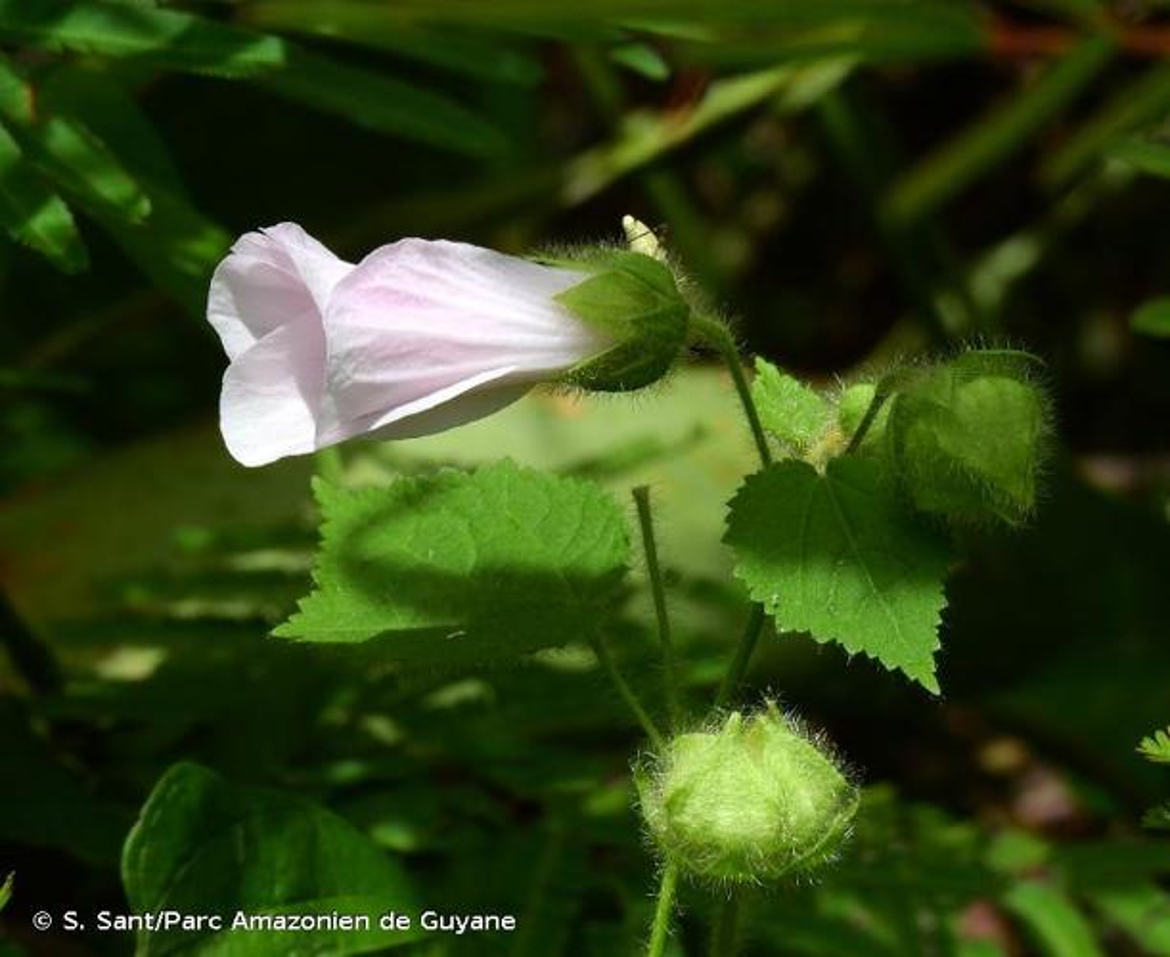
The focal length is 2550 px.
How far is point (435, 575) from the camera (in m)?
0.253
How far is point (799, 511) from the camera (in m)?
0.242
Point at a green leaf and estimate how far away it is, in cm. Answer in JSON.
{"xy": [464, 565], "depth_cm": 25.4}
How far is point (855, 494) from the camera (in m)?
0.245
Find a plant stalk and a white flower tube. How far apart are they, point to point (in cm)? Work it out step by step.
Plant stalk: pixel (659, 603), depth: about 25.0 cm
White flower tube: pixel (383, 339), depth: about 23.7 cm
Offset across the image: about 3.6 cm
Depth offset = 25.0 - 23.7 = 1.3 cm
Total distance = sqrt(offset across the image^2 + depth offset^2) = sqrt(3.6^2 + 1.3^2) = 3.8 cm
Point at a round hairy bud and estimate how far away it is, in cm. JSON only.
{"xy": [747, 801], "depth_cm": 23.1}
